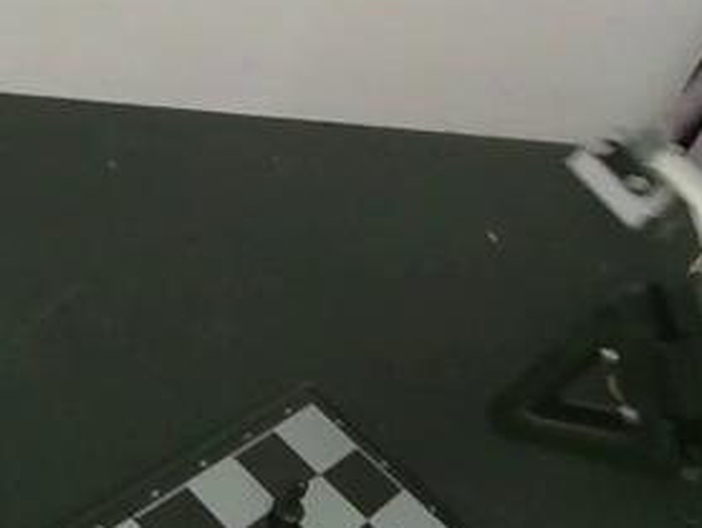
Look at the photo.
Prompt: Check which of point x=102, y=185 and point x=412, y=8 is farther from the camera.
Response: point x=412, y=8

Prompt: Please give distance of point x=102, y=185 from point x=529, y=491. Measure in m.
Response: 0.319

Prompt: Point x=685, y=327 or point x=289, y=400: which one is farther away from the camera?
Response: point x=289, y=400

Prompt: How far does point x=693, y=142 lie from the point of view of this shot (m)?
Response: 1.073

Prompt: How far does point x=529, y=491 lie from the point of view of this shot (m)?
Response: 0.573

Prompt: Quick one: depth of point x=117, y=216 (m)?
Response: 0.620

